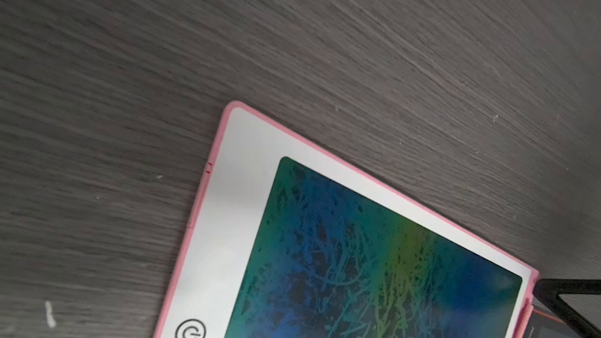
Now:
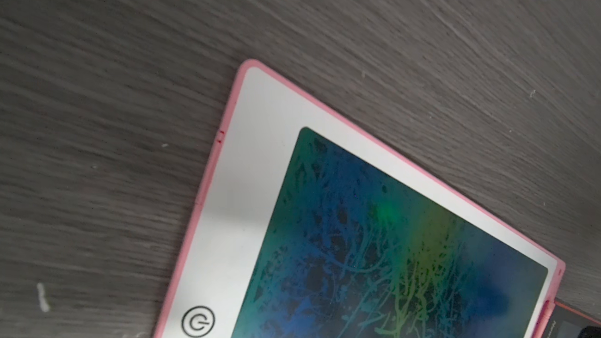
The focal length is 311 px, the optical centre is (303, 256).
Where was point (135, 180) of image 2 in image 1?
[133, 208]
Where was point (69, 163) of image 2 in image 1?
[75, 196]
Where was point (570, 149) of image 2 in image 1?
[535, 166]
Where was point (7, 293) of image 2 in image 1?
[19, 311]
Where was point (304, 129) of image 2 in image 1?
[284, 158]
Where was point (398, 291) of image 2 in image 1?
[378, 301]
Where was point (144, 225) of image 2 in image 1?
[141, 247]
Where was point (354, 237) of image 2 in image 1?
[333, 253]
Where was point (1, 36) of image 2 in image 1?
[20, 91]
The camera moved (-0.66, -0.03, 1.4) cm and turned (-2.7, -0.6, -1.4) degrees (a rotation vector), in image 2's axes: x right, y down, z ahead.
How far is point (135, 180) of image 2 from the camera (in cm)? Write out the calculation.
Same point in image 1: (133, 208)
Lens distortion: small
Corrected for the turn = (133, 208) rotated by (2.7, 0.6, 1.4) degrees = (137, 189)
Shift in y = 189 - 180 = 9 px, too small to triangulate
Depth by eye ~ 10.7 cm
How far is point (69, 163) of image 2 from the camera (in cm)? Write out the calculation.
Same point in image 1: (75, 196)
Lens distortion: small, but non-square pixels can throw off triangulation
Depth by eye ~ 9.8 cm
